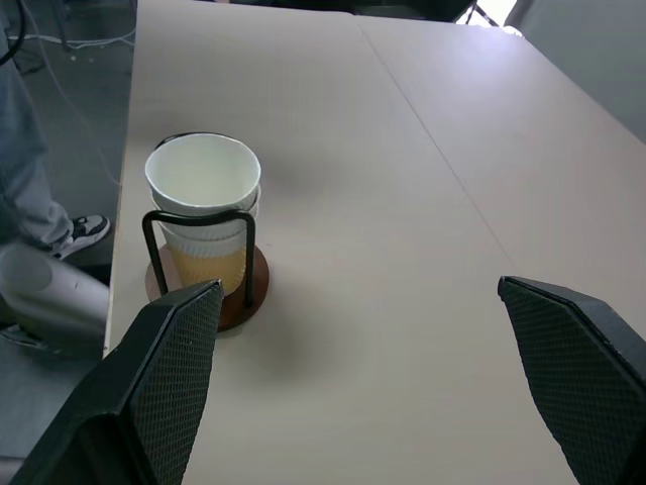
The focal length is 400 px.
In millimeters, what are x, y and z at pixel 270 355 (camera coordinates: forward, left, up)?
(315, 37, -89)

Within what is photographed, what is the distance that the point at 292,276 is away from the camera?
364 mm

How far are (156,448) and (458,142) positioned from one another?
56.3cm

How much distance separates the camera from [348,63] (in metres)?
0.642

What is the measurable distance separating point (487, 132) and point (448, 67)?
0.190 meters

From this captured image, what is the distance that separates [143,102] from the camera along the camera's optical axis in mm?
485

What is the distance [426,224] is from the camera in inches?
17.18

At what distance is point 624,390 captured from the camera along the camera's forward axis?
0.063 meters

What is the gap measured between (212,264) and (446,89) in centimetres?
53.0

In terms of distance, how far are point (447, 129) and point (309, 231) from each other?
0.977 feet

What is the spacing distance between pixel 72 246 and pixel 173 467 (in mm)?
1203

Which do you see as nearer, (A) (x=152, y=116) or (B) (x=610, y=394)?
(B) (x=610, y=394)

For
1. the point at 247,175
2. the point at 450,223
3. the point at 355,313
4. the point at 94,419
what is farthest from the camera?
the point at 450,223

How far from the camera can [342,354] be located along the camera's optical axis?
0.326 metres

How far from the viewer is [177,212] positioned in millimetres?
242

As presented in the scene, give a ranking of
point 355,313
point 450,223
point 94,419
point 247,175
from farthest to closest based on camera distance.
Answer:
point 450,223 → point 355,313 → point 247,175 → point 94,419

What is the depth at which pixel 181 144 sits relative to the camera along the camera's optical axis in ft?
0.860

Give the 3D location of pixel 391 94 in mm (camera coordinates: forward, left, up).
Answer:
(605, -112, 225)

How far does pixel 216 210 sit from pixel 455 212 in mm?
309

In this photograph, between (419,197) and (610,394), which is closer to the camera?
(610,394)

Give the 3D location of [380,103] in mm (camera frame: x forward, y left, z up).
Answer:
(581, -91, 203)

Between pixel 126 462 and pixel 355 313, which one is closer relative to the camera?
pixel 126 462

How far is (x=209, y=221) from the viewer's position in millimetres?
242
